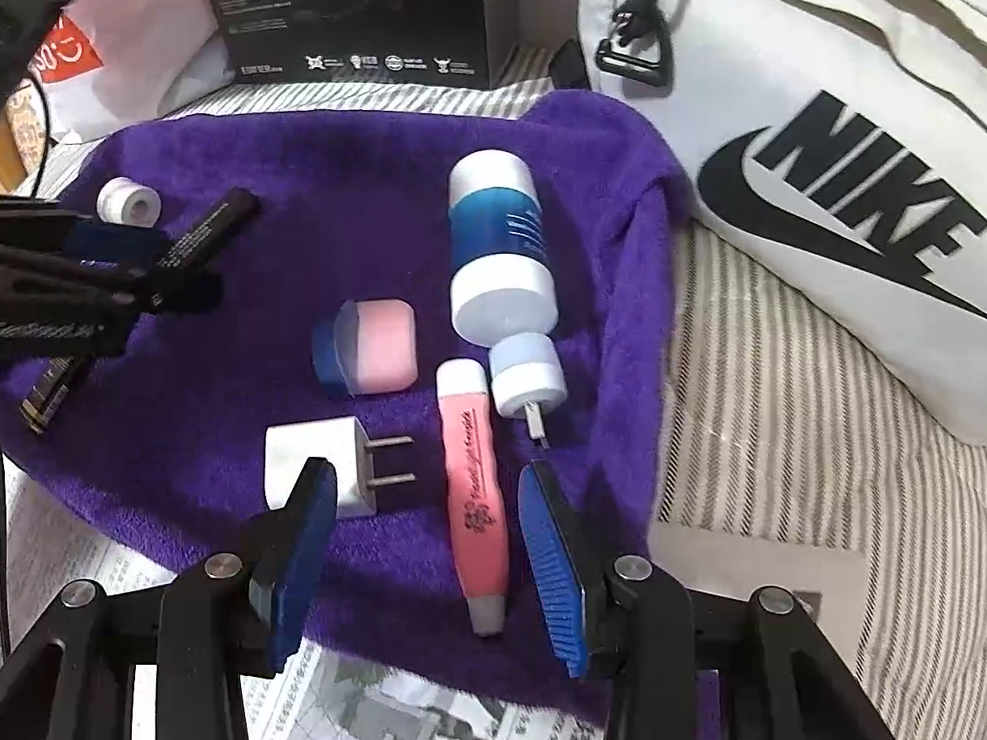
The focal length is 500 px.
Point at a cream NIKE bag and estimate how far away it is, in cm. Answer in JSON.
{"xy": [780, 8], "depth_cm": 11.3}
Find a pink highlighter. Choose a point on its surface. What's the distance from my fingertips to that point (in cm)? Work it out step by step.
Where the fingertips would meet: pixel (432, 482), depth ≈ 12.9 cm
Pink highlighter: pixel (479, 530), depth ≈ 13.4 cm
Forward = object depth - fingertip depth = 13.4 - 12.9 = 0.5 cm
Right of the fingertips ≈ 1.3 cm
Down from the fingertips ≈ 1.6 cm
Total distance = sqrt(forward^2 + right^2 + down^2) = sqrt(0.5^2 + 1.3^2 + 1.6^2) = 2.1 cm
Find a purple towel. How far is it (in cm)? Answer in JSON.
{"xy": [155, 450], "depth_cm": 17.4}
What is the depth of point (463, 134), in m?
0.210
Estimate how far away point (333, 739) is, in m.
0.116
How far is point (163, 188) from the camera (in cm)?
26.6
